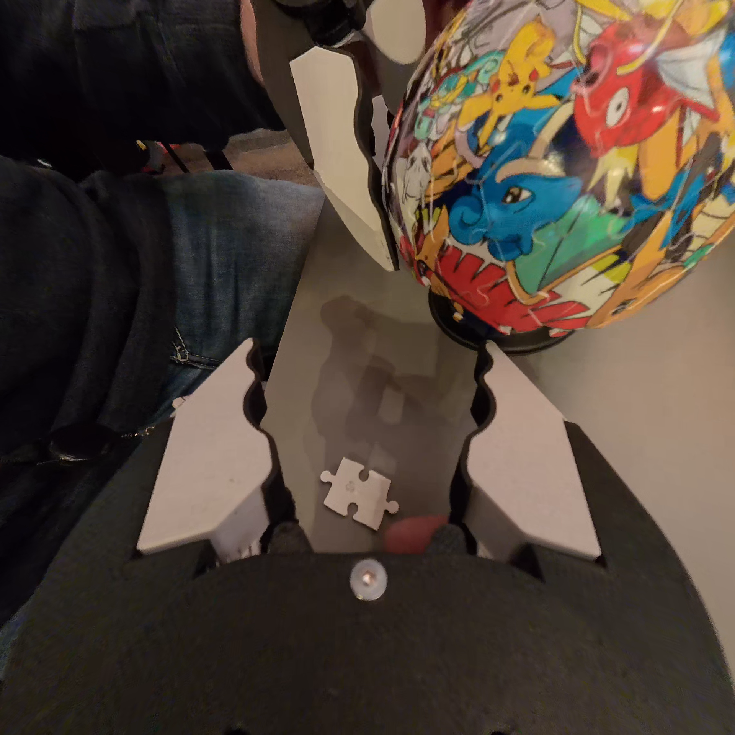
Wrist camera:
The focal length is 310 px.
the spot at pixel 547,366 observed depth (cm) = 16
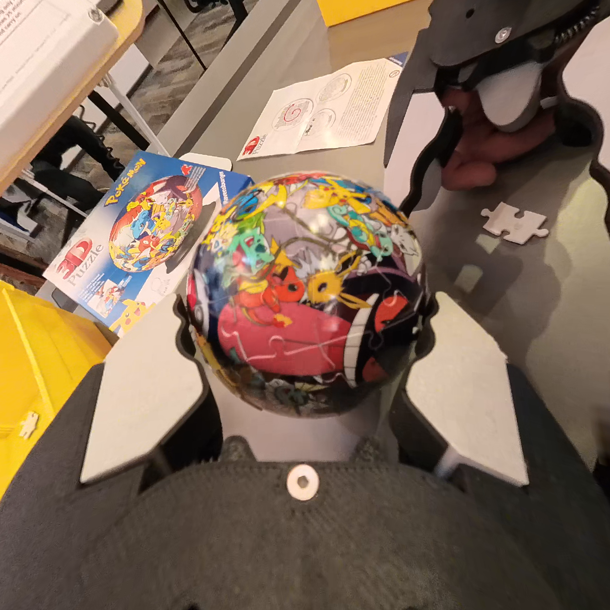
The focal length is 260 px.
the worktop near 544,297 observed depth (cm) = 16
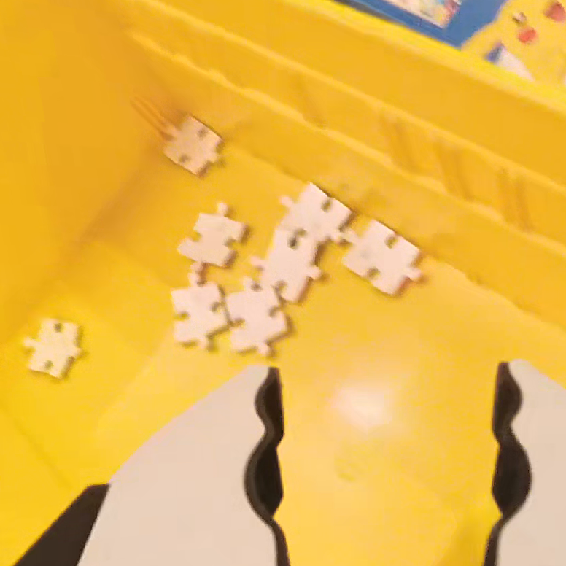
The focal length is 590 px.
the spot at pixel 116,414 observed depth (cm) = 29
